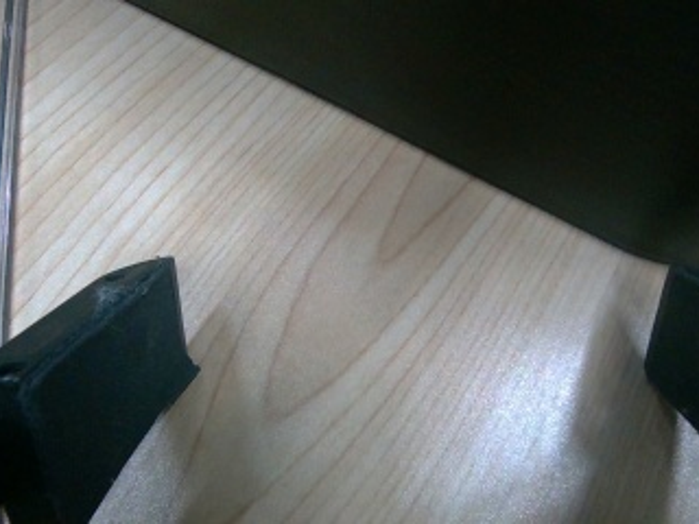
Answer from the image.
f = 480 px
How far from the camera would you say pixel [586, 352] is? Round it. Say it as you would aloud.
nine centimetres
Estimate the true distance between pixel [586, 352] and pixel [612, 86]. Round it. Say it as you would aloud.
five centimetres
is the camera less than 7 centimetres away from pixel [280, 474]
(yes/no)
no
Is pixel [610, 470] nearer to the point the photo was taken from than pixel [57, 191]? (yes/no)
yes
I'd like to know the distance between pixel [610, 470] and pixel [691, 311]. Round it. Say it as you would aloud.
three centimetres
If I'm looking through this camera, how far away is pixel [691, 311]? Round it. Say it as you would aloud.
seven centimetres
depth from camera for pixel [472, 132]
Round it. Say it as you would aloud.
ten centimetres
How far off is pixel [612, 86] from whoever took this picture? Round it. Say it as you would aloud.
seven centimetres
